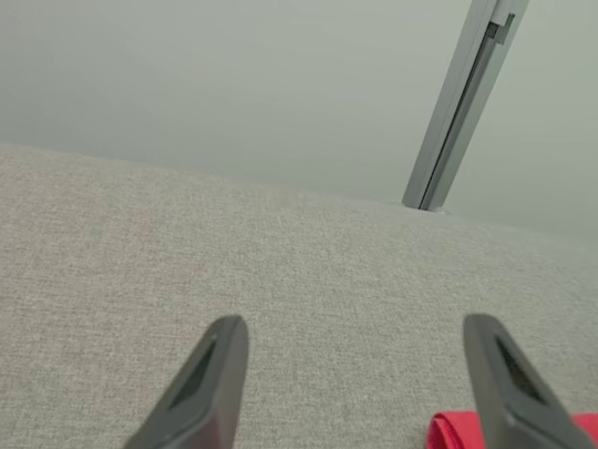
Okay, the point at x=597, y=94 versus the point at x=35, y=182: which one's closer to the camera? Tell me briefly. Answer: The point at x=35, y=182 sits closer.
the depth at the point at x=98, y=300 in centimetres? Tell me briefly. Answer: I'd estimate 25.2cm.
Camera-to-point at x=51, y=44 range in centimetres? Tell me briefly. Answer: It's 63.4cm away.
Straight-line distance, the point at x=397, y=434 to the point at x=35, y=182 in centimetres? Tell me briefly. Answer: Roughly 26.2cm.
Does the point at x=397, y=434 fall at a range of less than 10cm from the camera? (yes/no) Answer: no
